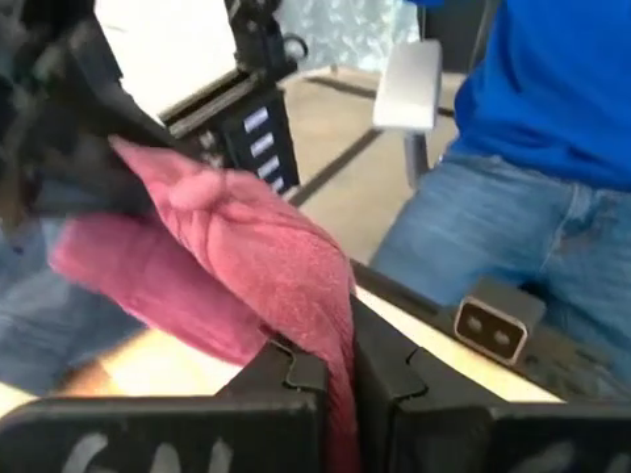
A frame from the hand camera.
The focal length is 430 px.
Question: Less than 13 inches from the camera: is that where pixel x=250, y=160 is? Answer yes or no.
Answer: No

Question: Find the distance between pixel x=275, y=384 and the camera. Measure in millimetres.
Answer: 61 millimetres

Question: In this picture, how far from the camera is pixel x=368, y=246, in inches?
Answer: 57.7 inches

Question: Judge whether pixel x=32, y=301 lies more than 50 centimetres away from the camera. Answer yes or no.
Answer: No

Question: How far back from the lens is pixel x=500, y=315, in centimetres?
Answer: 26.9 centimetres

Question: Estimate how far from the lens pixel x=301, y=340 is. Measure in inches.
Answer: 3.0 inches

